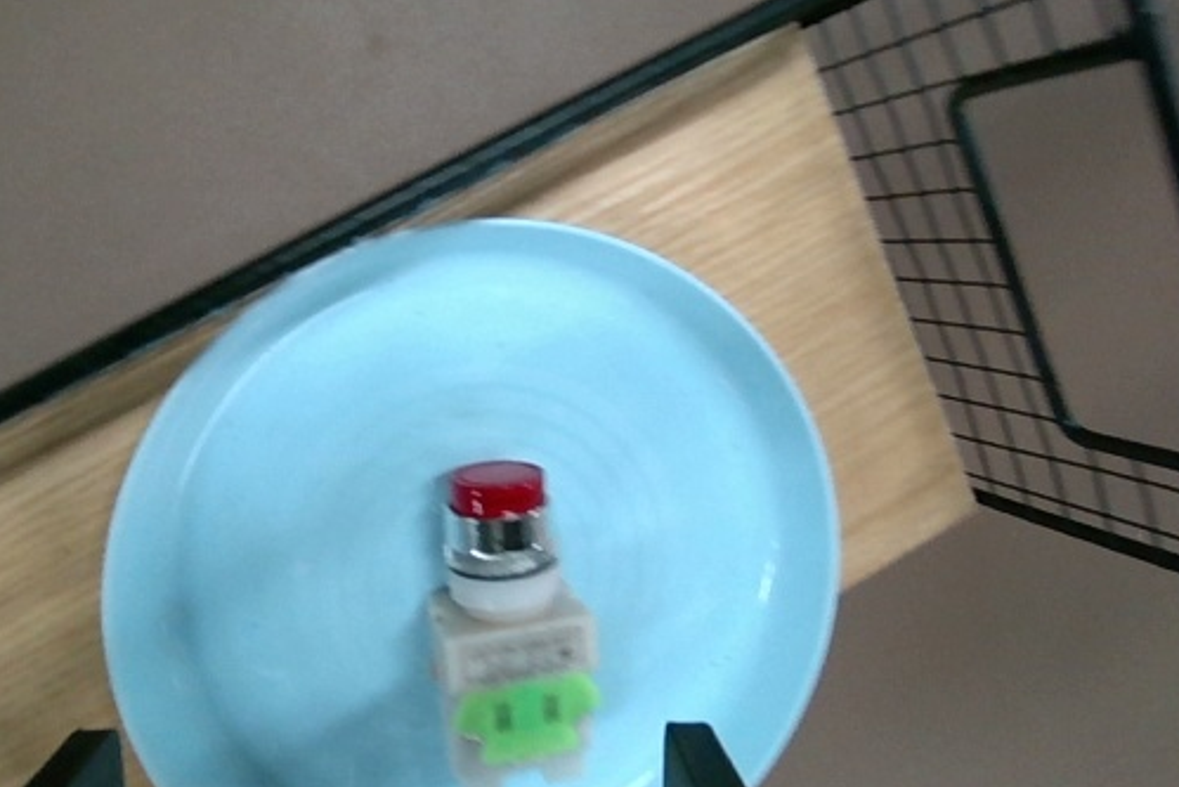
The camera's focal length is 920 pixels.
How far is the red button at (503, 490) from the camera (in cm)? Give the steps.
Real span ≈ 2.2 cm
Edges: (450, 490), (542, 490)
Span in pixels = 542 - 450 = 92 px
Depth = focal length × real span / span in pixels = 920 × 2.2 / 92 = 22.0 cm
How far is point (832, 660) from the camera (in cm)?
46.2
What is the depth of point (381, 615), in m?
0.238
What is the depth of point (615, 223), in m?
0.237
